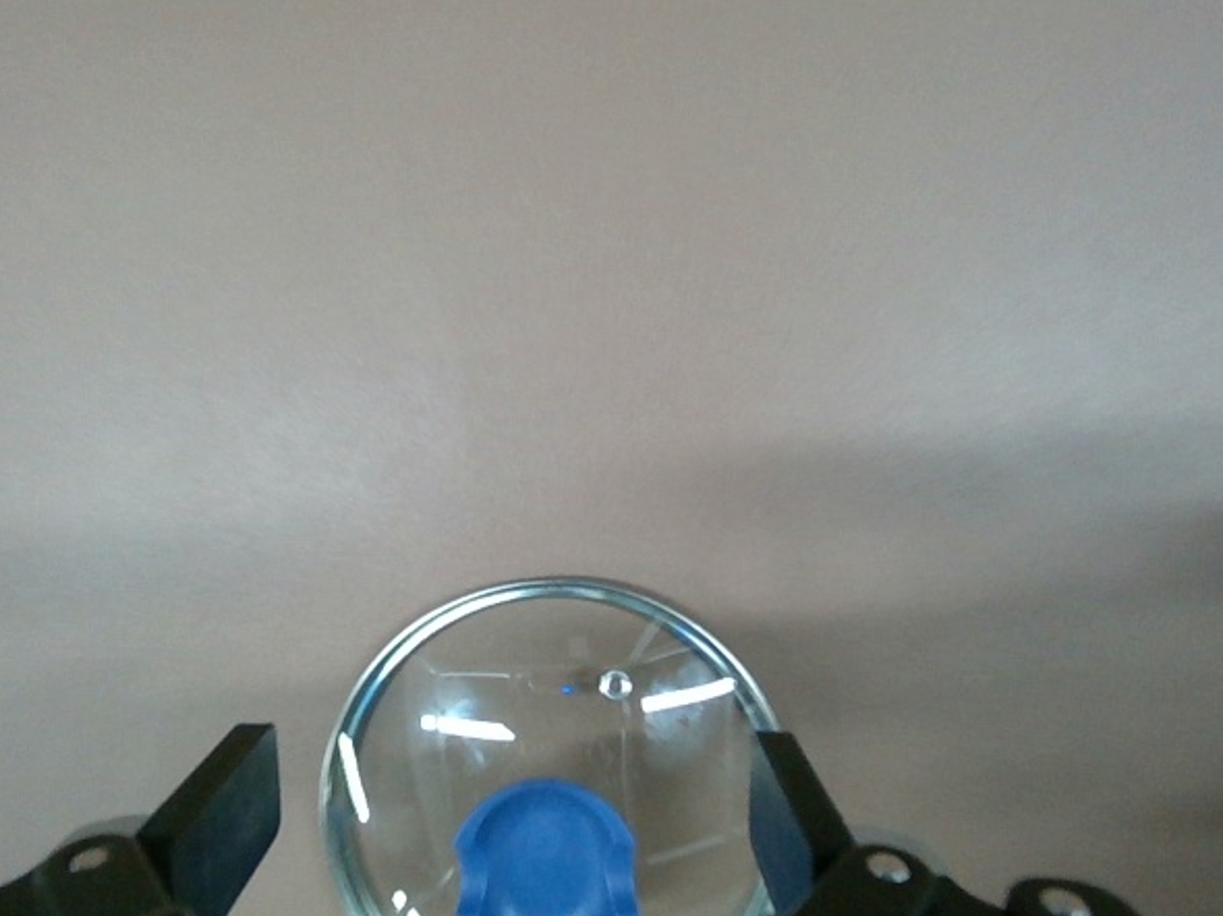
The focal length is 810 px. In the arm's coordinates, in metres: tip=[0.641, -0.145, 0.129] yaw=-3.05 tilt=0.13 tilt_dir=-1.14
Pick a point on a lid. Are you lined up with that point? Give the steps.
Lid: pixel (519, 724)
Spot straight below the gripper: (555, 652)
Error right in the image ≈ -0.014 m
Error up in the image ≈ -0.027 m
Image right, in the arm's axes = (cos(yaw), sin(yaw)) = (cos(-3.05), sin(-3.05)) = (-0.996, -0.091)
Image up, in the arm's axes = (-sin(yaw), cos(yaw)) = (0.091, -0.996)
Move = error right * image right + error up * image up = -0.014 * (-0.996, -0.091) + (-0.027) * (0.091, -0.996) = (0.011, 0.028) m
Goal = tip + move = (0.641, -0.145) + (0.011, 0.028) = (0.652, -0.117) m
Length of the move = sqrt(0.011^2 + 0.028^2) = 0.030 m
Lined up (within 0.02 m)? 0.030 >= 0.02, so no
